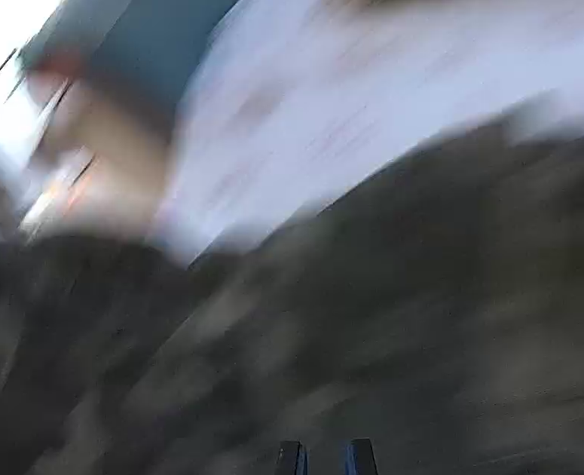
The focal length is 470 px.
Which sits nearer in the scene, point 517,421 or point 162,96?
point 517,421

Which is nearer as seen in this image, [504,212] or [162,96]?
[504,212]

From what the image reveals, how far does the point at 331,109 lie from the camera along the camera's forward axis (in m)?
0.358

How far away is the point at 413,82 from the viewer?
0.319 m

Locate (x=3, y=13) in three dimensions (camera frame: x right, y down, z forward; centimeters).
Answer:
(-182.6, -153.7, 230.3)

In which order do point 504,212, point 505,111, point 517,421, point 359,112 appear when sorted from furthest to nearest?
point 359,112
point 505,111
point 504,212
point 517,421

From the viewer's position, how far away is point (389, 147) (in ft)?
0.982

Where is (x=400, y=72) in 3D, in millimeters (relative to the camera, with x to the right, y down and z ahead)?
(79, -129, 333)

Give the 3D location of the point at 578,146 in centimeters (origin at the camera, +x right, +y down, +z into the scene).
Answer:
(13.5, -5.1, 19.2)

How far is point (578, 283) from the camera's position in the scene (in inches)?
6.21

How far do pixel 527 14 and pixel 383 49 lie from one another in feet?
0.398

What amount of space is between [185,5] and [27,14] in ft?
8.668

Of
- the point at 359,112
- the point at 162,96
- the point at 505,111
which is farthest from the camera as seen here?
the point at 162,96

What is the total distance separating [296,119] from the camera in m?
0.379

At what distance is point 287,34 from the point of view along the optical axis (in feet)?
1.487

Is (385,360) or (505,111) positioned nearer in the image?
(385,360)

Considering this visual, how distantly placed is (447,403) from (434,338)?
29 millimetres

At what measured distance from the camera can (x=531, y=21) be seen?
28.2 cm

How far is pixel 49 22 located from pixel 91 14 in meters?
0.046

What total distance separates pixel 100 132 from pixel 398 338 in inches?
14.23

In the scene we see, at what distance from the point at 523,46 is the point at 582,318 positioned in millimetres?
212

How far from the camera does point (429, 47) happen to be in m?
0.329

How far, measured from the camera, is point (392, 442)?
182 millimetres
